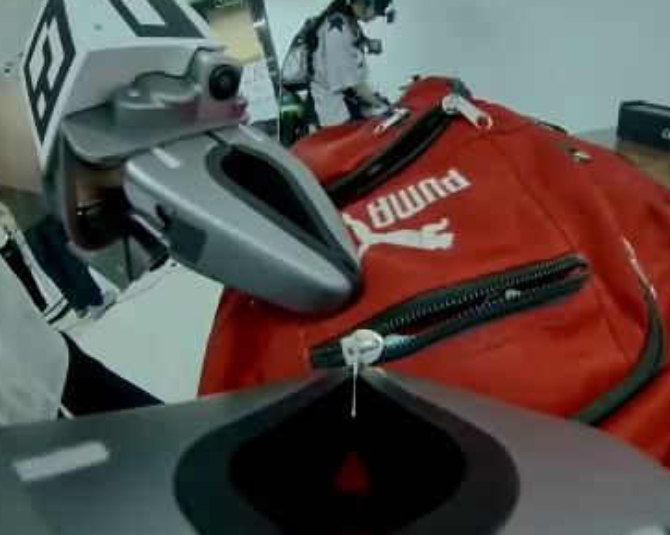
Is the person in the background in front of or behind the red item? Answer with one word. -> Behind
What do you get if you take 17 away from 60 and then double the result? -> It's 86
Can you tell me which is farther away, the point at (x=595, y=147) or the black zipper near (x=478, y=300)? -> The point at (x=595, y=147) sits farther back.
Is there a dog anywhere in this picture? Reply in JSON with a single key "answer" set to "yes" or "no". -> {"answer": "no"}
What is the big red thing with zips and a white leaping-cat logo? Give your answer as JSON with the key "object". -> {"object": "backpack"}
